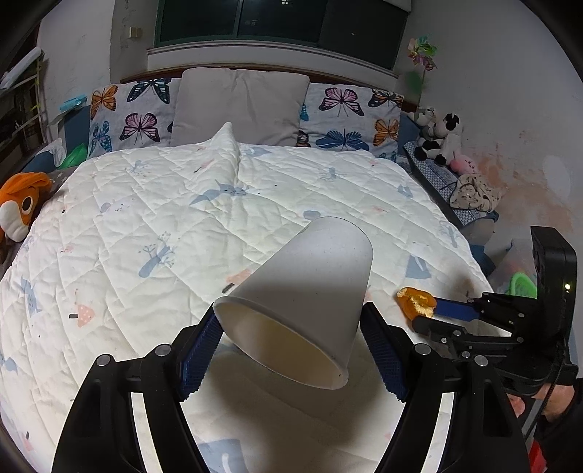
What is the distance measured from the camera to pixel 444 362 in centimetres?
6.0

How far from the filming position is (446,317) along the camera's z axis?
19.2 centimetres

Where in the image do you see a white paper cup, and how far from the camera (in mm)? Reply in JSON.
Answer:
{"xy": [302, 298], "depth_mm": 84}

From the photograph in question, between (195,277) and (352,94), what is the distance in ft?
3.492

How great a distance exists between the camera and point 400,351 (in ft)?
0.235

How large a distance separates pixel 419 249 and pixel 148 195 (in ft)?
1.267

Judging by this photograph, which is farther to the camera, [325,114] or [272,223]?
[325,114]

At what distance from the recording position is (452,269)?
0.262 metres

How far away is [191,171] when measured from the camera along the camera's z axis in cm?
31.1

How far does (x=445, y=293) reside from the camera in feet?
0.754

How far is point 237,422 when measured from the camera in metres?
0.122

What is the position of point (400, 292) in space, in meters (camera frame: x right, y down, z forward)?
(0.113, 0.046, 0.208)

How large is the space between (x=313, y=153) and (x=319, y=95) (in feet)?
2.171

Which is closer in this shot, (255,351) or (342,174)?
(255,351)

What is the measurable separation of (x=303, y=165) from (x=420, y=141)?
1144mm

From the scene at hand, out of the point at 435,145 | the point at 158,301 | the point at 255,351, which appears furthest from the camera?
the point at 435,145

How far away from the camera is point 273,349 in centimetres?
11.5

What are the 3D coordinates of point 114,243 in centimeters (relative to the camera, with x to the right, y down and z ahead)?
(-20.8, -0.5, 20.5)

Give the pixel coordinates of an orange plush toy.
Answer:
(22, 203)
